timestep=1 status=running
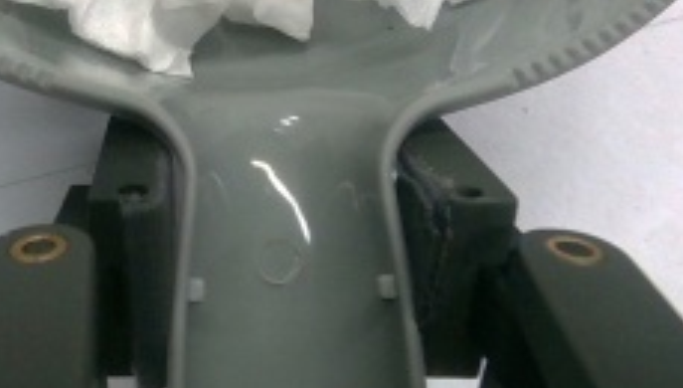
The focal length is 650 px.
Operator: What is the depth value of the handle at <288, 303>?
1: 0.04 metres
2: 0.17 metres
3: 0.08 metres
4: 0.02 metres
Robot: 3
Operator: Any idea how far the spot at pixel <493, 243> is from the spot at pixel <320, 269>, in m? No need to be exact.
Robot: 0.02 metres
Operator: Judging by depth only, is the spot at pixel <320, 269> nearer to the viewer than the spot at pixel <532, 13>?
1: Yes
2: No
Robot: 1
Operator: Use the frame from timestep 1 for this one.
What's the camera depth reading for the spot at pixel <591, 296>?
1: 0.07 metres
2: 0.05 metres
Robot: 1
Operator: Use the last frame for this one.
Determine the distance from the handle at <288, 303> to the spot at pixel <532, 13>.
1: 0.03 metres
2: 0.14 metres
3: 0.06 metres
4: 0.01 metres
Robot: 3
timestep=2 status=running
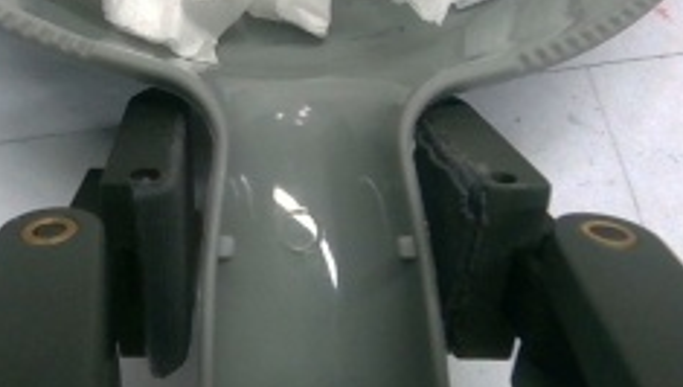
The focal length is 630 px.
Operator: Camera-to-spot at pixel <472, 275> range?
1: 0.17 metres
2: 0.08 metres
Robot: 2
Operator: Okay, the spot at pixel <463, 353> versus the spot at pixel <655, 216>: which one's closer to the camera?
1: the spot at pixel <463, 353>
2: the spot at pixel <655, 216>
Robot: 1
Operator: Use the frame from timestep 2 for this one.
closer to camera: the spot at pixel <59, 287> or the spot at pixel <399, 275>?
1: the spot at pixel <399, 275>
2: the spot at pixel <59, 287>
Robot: 2
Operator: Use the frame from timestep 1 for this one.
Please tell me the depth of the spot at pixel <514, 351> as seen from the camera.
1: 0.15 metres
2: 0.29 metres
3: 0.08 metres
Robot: 3
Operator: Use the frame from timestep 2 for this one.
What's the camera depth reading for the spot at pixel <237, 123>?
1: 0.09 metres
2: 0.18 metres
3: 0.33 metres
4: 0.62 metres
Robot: 1
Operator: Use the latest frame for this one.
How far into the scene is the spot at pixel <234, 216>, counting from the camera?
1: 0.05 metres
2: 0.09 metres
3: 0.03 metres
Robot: 2
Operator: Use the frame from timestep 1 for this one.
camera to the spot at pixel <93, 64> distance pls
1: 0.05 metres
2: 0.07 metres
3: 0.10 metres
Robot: 3
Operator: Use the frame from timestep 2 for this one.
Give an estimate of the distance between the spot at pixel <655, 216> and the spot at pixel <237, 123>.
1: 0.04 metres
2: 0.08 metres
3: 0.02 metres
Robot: 2
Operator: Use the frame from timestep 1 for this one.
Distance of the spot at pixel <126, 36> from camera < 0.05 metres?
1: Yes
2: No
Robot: 2
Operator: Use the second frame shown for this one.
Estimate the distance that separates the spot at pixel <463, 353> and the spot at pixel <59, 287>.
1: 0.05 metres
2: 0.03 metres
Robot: 1
